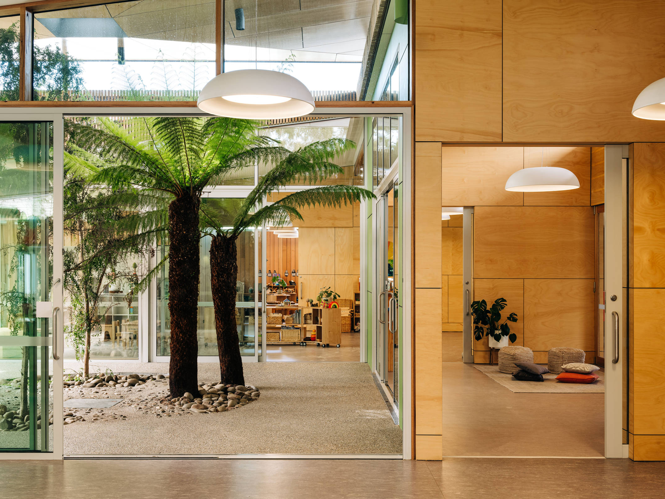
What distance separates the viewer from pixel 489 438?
13.4 ft

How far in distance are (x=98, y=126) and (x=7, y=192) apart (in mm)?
1856

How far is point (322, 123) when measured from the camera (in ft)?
24.7

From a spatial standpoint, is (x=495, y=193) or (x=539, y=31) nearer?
(x=539, y=31)

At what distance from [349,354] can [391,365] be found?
2789mm

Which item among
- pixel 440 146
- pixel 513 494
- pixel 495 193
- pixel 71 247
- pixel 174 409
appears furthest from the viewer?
pixel 495 193

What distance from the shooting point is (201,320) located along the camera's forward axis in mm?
7587

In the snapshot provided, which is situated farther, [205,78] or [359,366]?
[359,366]

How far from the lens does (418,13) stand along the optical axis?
3.55 metres

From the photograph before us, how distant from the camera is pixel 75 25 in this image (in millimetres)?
3678

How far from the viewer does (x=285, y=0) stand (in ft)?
12.2

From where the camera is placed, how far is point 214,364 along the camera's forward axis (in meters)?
7.34

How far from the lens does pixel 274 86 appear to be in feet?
8.55

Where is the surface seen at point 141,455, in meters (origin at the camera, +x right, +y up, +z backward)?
(-1.27, -1.37, -3.62)

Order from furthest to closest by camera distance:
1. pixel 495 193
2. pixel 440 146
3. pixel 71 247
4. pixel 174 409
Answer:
1. pixel 495 193
2. pixel 71 247
3. pixel 174 409
4. pixel 440 146

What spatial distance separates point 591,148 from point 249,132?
4.51m

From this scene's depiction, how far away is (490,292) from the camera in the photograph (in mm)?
7183

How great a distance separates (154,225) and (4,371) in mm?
3030

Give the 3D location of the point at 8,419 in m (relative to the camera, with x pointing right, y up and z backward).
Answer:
(-2.10, -1.10, -3.49)

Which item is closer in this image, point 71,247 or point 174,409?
point 174,409

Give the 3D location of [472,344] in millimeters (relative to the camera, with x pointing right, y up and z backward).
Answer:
(1881, -1280, -7410)

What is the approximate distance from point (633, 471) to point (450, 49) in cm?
288

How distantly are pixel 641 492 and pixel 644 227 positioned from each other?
63.8 inches
